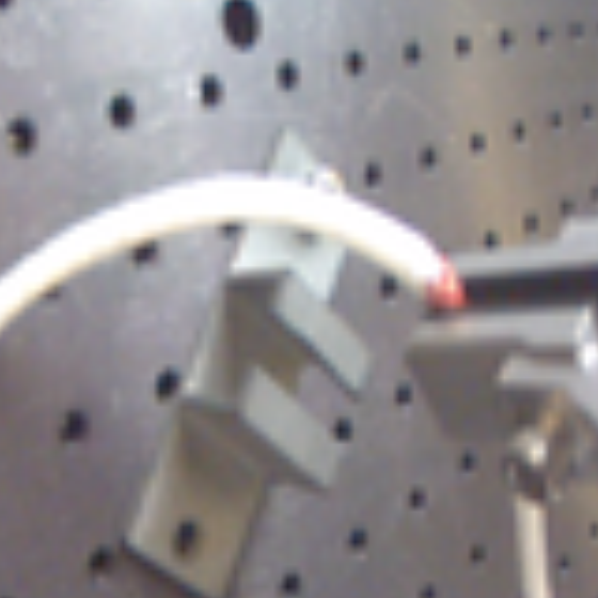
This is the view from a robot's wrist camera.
1. Has pixel (145, 489) got more than 15 inches of space between it and the camera?
No
2. Please tell me whether pixel (26, 429) or pixel (474, 504) is farther from the camera. Tell me briefly.
Ranking pixel (26, 429) and pixel (474, 504) by depth, the farther comes out as pixel (474, 504).
3. What's the 3D distance pixel (26, 429) to pixel (437, 78)? Tell me briefly.
Between pixel (26, 429) and pixel (437, 78), the distance is 5.7 inches.
4. How far is pixel (355, 362) from where the picture was taken? Tell me briefly.
Pixel (355, 362) appears at a camera distance of 6.9 inches.
